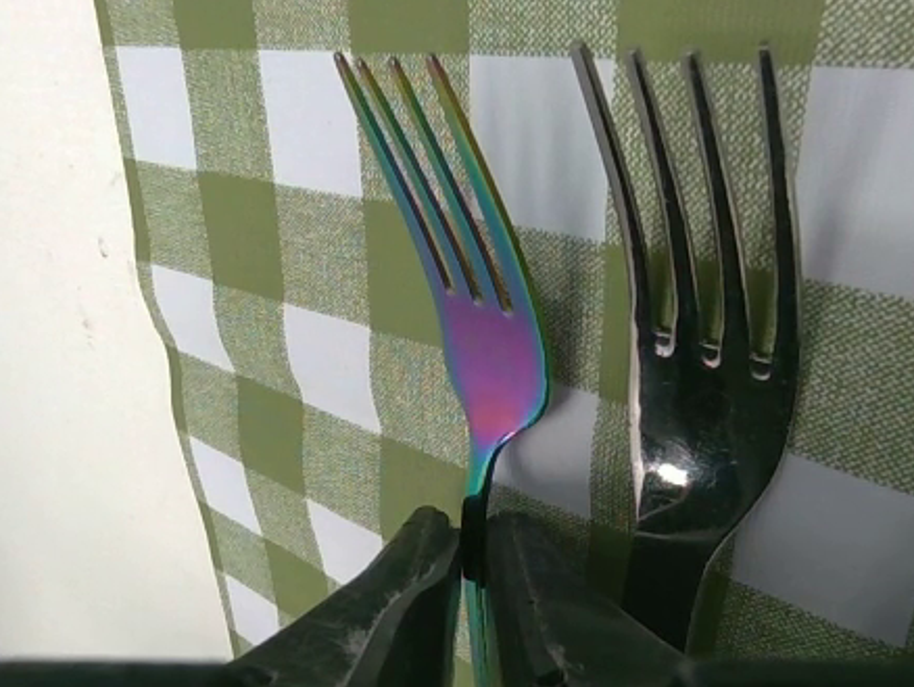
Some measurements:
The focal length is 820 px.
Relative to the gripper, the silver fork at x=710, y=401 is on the right.
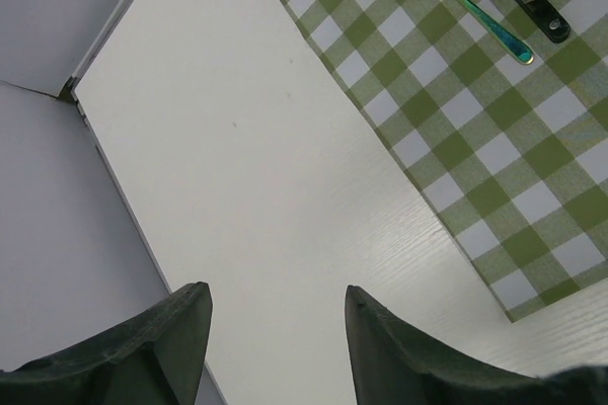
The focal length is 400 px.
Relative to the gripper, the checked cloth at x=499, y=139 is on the right.
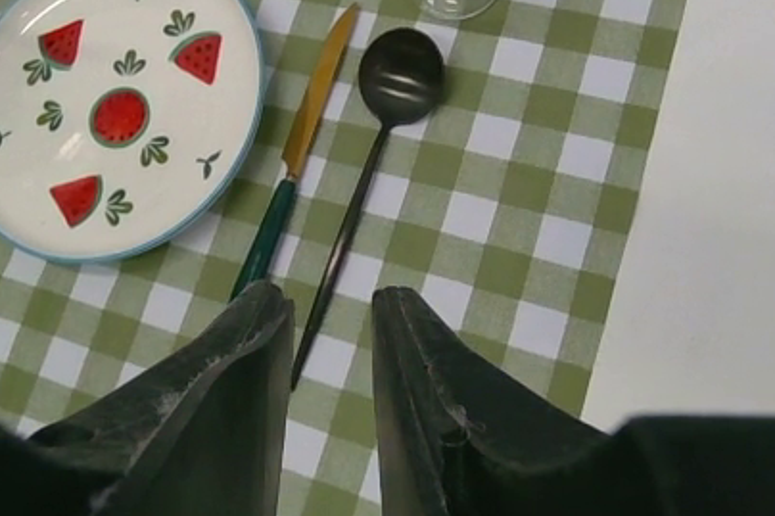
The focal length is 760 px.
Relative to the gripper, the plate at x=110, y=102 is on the left.
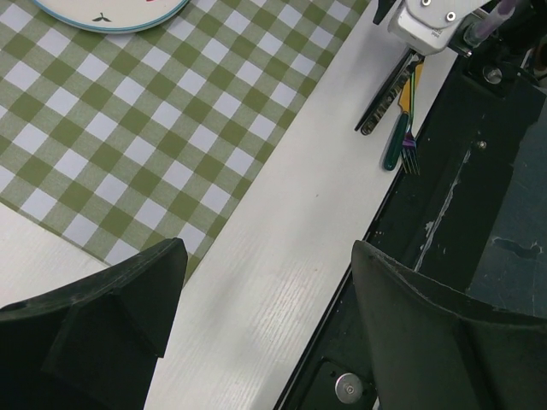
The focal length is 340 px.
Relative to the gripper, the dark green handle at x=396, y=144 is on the right.
